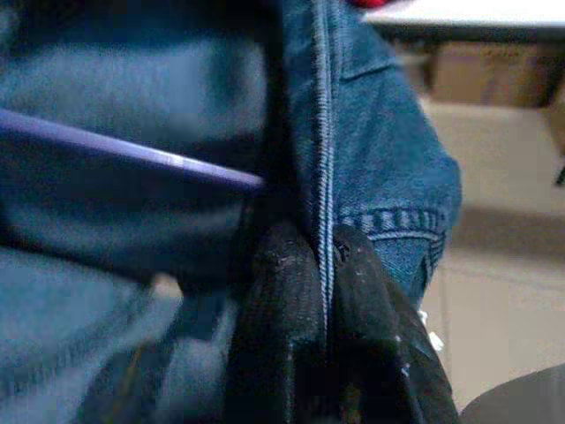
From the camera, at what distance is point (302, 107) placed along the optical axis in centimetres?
9.7

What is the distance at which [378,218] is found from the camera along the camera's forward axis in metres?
0.109

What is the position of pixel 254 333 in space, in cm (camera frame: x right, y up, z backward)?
(-0.5, -2.0, -6.0)

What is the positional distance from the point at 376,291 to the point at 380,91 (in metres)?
0.092

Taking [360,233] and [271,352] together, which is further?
[360,233]

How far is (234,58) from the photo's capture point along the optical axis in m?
0.137

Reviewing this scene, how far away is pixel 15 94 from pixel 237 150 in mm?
86

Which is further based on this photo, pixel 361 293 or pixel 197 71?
pixel 197 71

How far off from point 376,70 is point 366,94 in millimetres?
15

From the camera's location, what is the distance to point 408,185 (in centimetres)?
11.9

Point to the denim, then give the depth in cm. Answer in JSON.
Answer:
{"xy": [371, 168], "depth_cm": 11.7}

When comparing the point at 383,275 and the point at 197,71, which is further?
the point at 197,71

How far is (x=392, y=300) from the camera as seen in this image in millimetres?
67

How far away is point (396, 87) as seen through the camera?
0.139 m

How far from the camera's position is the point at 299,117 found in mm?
96

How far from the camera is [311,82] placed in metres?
0.098

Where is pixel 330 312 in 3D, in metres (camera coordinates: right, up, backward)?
(0.009, -0.019, -0.069)

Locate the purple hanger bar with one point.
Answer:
[132,150]
